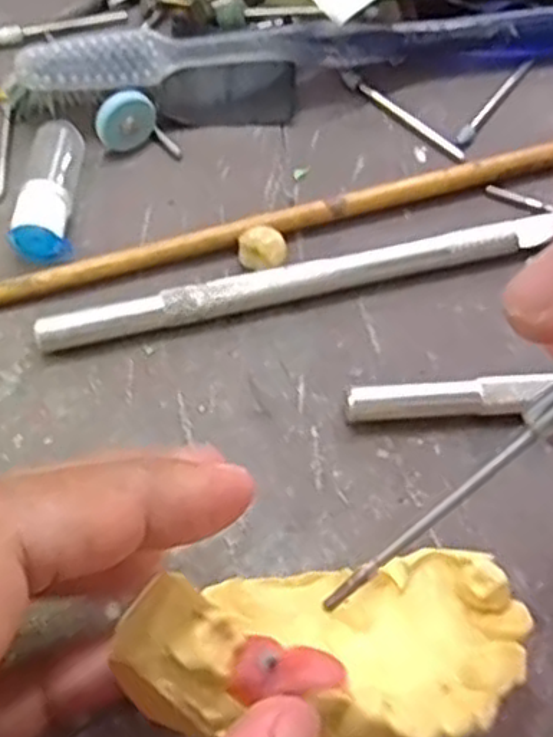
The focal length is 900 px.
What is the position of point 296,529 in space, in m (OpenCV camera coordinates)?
(0.004, 0.033, 0.184)

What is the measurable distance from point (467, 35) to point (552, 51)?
0.028 metres

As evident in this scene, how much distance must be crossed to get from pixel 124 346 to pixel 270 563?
0.059 meters

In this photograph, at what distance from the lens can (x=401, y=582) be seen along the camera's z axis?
0.543 feet

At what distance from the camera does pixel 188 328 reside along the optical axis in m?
0.204

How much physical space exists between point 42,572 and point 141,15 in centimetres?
18.7

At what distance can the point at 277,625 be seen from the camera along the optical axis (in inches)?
6.35

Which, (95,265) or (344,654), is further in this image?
(95,265)

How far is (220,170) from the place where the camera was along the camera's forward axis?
0.747 feet

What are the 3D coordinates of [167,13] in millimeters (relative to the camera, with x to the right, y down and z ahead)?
(-31, -99, 250)

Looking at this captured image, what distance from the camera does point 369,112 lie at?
0.241m

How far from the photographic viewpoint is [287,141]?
234 mm

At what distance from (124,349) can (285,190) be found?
0.060m

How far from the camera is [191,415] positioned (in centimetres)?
19.4

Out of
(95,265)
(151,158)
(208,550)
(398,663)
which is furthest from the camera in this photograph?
(151,158)

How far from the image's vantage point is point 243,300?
20.3cm

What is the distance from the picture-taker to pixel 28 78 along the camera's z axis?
8.47 inches

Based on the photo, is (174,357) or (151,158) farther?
(151,158)

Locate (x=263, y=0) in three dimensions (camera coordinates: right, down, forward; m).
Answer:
(-0.004, -0.103, 0.251)

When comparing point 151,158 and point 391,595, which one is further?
point 151,158

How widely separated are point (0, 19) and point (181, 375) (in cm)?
12.0

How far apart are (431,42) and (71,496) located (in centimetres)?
17.7

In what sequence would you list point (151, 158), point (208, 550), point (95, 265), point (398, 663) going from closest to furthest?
point (398, 663), point (208, 550), point (95, 265), point (151, 158)
